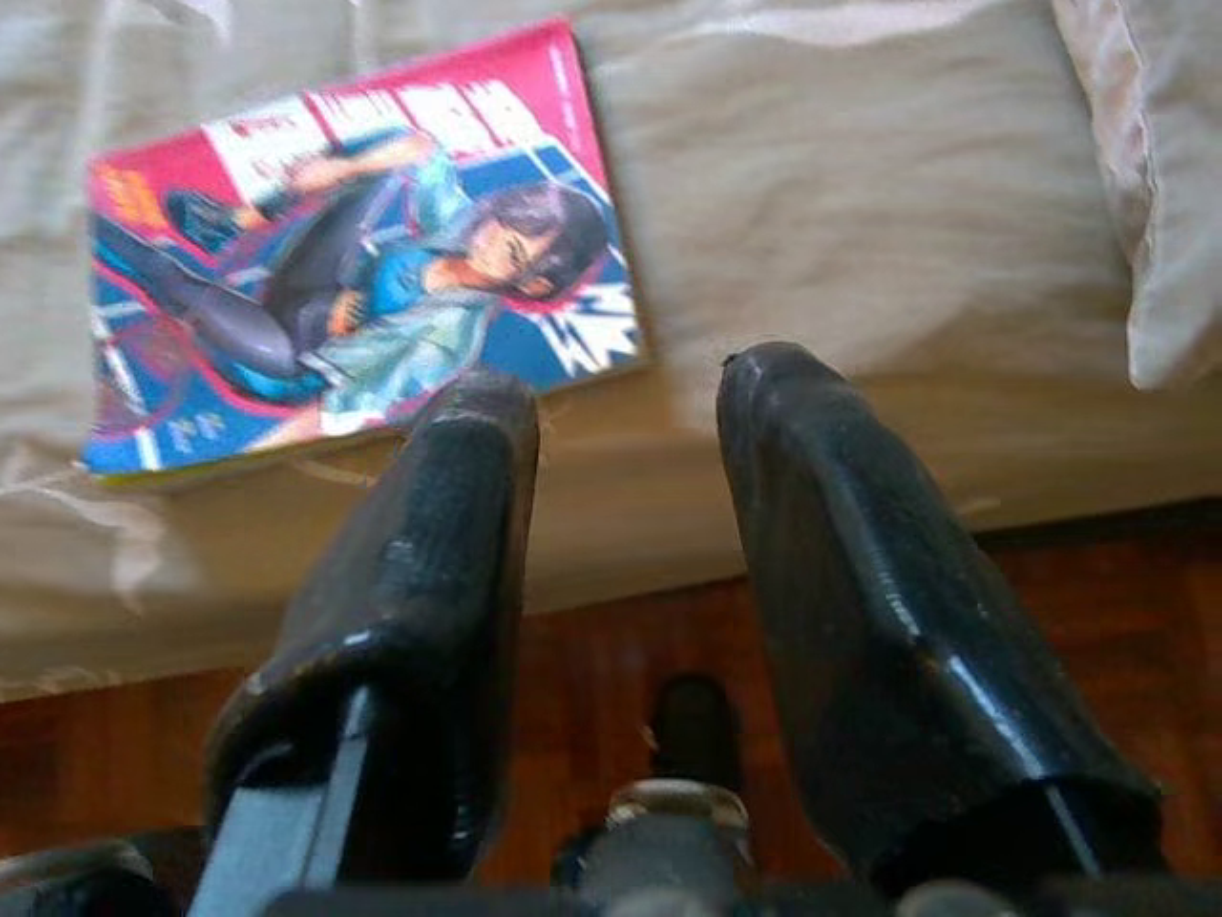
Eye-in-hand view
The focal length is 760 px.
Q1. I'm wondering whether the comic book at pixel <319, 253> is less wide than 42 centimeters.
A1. Yes

